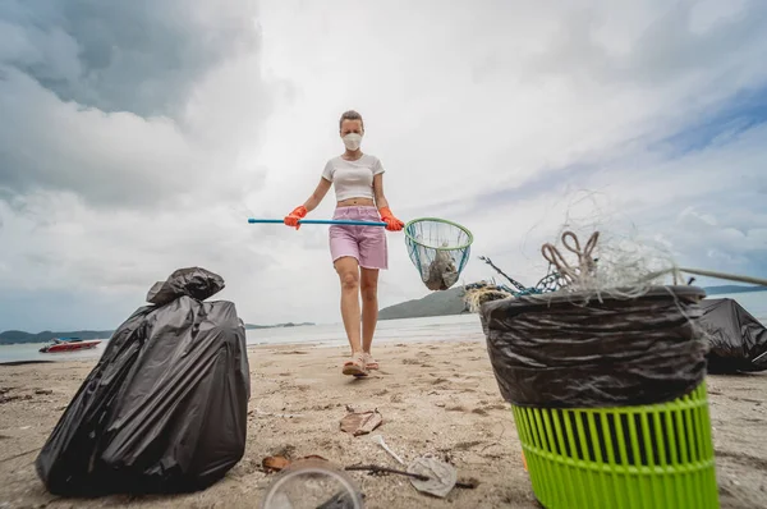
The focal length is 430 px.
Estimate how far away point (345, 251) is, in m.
2.388
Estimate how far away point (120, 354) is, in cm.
122.4
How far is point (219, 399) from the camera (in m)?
1.200
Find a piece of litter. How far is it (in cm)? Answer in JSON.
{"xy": [433, 475], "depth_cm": 120.9}
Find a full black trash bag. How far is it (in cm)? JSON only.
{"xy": [159, 400], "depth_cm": 115.1}
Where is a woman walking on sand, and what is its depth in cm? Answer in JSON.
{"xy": [354, 239], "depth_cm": 246.4}
